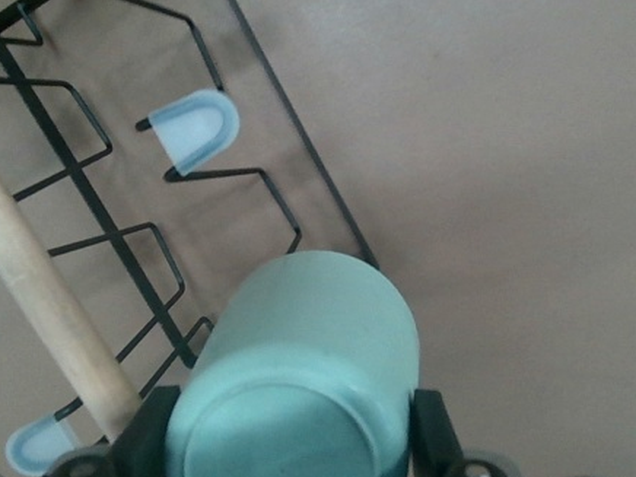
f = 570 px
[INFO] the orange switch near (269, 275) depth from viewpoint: not in frame
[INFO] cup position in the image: (293, 404)
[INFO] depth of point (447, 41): 29.5 cm
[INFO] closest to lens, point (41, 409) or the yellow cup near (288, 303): can't see any yellow cup
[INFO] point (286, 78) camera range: 30.9 cm
